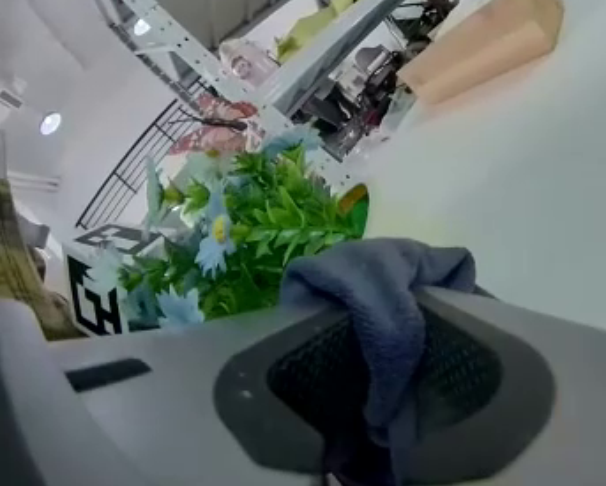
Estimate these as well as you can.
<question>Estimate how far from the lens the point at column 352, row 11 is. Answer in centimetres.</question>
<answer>54.0 cm.</answer>
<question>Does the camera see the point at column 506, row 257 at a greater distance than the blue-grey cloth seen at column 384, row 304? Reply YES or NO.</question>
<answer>YES.</answer>
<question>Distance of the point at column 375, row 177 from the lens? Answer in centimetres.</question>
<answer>40.1 cm.</answer>
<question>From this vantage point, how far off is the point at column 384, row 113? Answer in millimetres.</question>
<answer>766 mm.</answer>
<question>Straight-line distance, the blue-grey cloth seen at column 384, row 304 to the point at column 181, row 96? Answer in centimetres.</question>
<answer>123.8 cm.</answer>
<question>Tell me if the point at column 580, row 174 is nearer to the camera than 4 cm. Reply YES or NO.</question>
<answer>NO.</answer>
